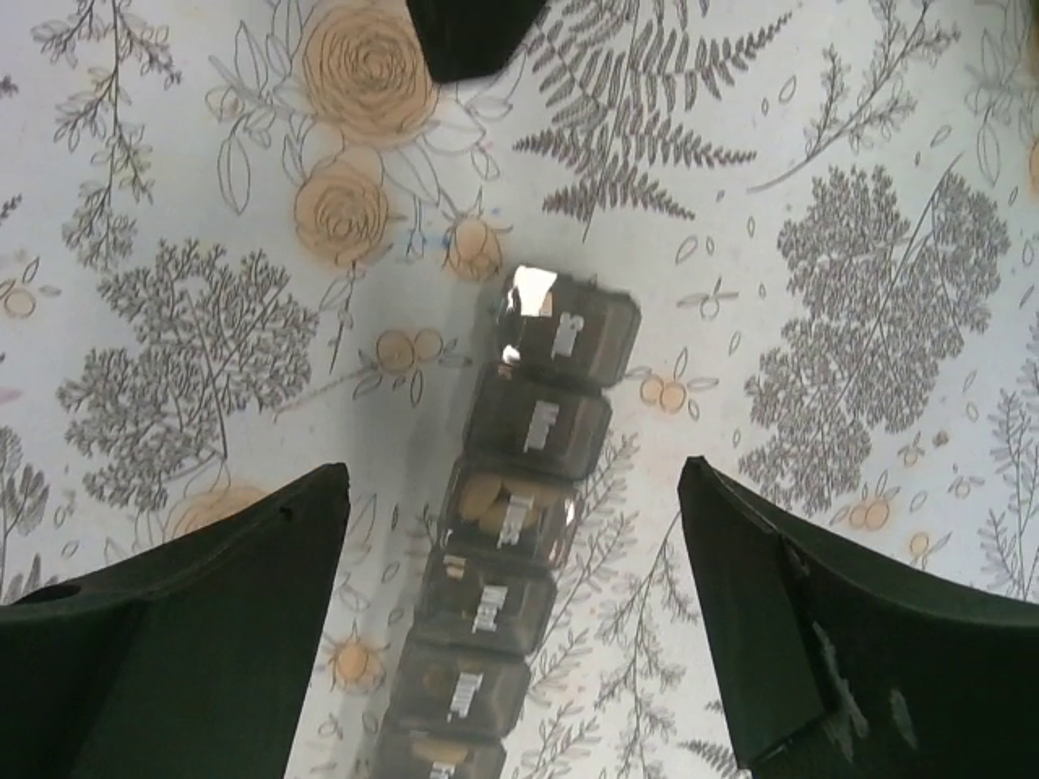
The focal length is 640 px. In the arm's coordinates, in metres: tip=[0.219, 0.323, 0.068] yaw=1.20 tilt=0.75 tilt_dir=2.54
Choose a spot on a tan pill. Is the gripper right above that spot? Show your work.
Tan pill: at (481, 490)
Going straight down, the gripper lands at: (492, 448)
Error right in the image ≈ -0.004 m
Error up in the image ≈ -0.012 m
Image right, in the arm's axes = (cos(yaw), sin(yaw)) = (cos(1.20), sin(1.20)) = (0.362, 0.932)
Image up, in the arm's axes = (-sin(yaw), cos(yaw)) = (-0.932, 0.362)
Move = error right × image right + error up × image up = -0.004 × (0.362, 0.932) + (-0.012) × (-0.932, 0.362) = (0.010, -0.008) m
New position = tip + move = (0.219, 0.323) + (0.010, -0.008) = (0.229, 0.315) m
Distance to move = √(0.010² + (-0.008)²) = 0.013 m
Lined up (within 0.02 m)? 0.013 < 0.02, so yes
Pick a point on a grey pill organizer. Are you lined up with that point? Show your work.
Grey pill organizer: at (564, 331)
Going straight down, the gripper lands at: (492, 448)
Error right in the image ≈ 0.020 m
Error up in the image ≈ 0.032 m
Image right, in the arm's axes = (cos(yaw), sin(yaw)) = (cos(1.20), sin(1.20)) = (0.362, 0.932)
Image up, in the arm's axes = (-sin(yaw), cos(yaw)) = (-0.932, 0.362)
Move = error right × image right + error up × image up = 0.020 × (0.362, 0.932) + 0.032 × (-0.932, 0.362) = (-0.023, 0.030) m
New position = tip + move = (0.219, 0.323) + (-0.023, 0.030) = (0.196, 0.353) m
Distance to move = √((-0.023)² + 0.030²) = 0.038 m
Lined up (within 0.02 m)? 0.038 ≥ 0.02, so no
